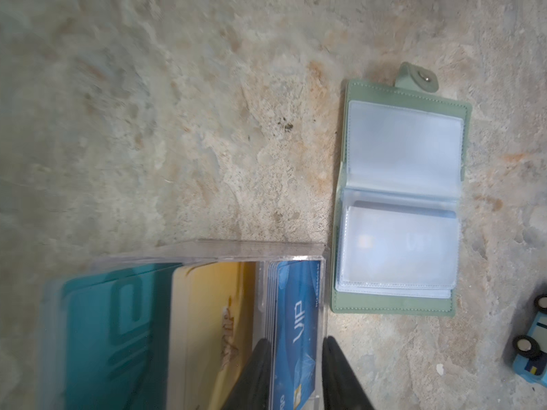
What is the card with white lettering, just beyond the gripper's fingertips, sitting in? A clear box
What advance is still needed to bring the fingertips level with the spot at pixel 398,244? Tell me briefly. Around 7.9 centimeters forward.
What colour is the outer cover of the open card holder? Pale green
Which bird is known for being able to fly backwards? The hummingbird is known for being able to fly backwards.
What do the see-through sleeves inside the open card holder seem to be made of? Clear plastic
What lateral offset do the fingertips have to make up to be aligned with the spot at pixel 398,244? Tell me briefly. 7.7 centimeters right, approximately.
